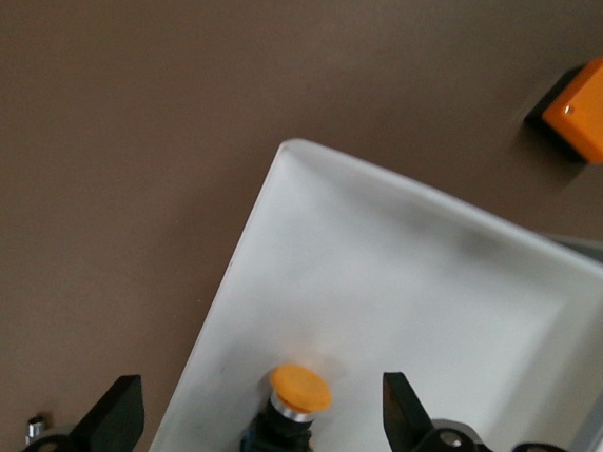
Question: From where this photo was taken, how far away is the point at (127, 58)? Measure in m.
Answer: Approximately 0.438 meters.

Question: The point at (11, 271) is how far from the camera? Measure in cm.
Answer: Approximately 46.6 centimeters.

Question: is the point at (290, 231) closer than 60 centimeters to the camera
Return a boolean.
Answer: True

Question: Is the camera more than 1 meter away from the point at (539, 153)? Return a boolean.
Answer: False

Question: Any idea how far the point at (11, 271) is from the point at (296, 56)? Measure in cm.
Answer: Approximately 41.2 centimeters.

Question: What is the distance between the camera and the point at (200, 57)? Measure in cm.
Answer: Approximately 44.0 centimeters.

